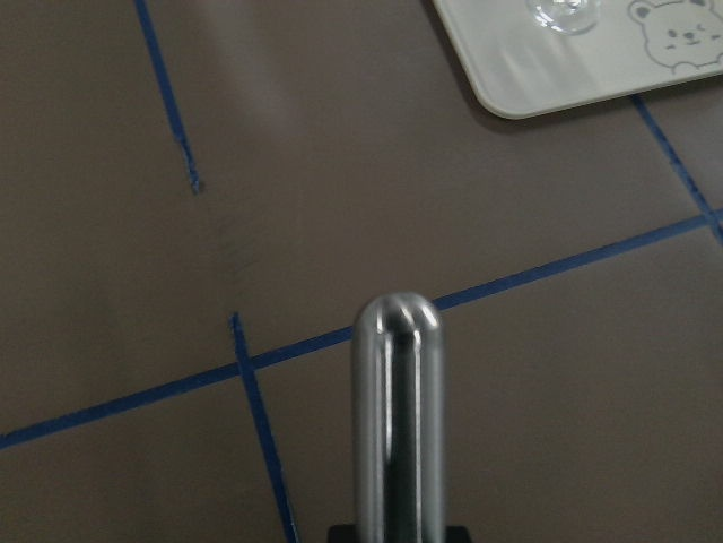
### Give the 3D distance separating the surface at (670, 345) and the surface at (546, 152).
185 millimetres

### the depth at the surface at (546, 152)?
452 millimetres

### What's the depth of the surface at (618, 352) in this frame?
399 millimetres

### whats closer to the camera the surface at (268, 227) or the surface at (411, 498)
the surface at (411, 498)

### Depth to the surface at (670, 345), please.
404 millimetres

### How far off is the surface at (1, 212) from the surface at (618, 352)?
486 millimetres

### Compute the depth of the surface at (371, 492) in camera coordinates.
168 millimetres

